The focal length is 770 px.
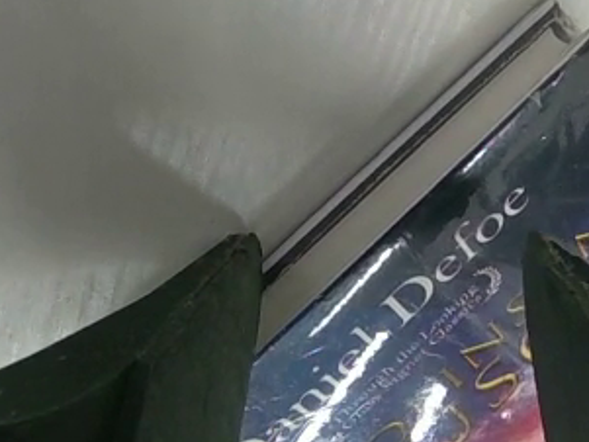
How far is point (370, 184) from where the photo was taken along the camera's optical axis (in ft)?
0.490

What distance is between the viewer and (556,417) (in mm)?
115

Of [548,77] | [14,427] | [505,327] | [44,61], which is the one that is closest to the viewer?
[14,427]

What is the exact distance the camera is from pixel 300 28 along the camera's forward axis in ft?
0.426

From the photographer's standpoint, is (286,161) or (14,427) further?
(286,161)

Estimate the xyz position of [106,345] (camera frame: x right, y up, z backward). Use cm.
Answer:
(-2.2, -1.5, -9.6)

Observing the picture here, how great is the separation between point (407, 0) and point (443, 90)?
24 millimetres

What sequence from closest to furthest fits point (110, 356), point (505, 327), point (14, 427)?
point (14, 427) → point (110, 356) → point (505, 327)

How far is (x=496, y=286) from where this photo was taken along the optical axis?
167 mm

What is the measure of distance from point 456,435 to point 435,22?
0.348ft

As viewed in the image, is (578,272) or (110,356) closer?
(110,356)

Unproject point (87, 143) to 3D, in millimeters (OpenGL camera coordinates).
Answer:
(-32, 12, -125)

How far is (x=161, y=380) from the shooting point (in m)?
0.093

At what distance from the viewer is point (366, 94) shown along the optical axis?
0.477 ft

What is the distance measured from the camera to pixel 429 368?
17.1cm

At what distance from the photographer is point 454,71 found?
6.02 inches

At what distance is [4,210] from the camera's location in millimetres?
125

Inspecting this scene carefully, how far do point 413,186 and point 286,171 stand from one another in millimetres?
24

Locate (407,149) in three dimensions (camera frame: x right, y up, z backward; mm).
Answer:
(23, 14, -150)

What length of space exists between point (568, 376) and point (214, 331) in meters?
0.052

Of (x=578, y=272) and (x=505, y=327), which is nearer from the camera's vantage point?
(x=578, y=272)

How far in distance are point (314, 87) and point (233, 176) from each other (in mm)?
22

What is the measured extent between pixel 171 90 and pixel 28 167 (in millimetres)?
25
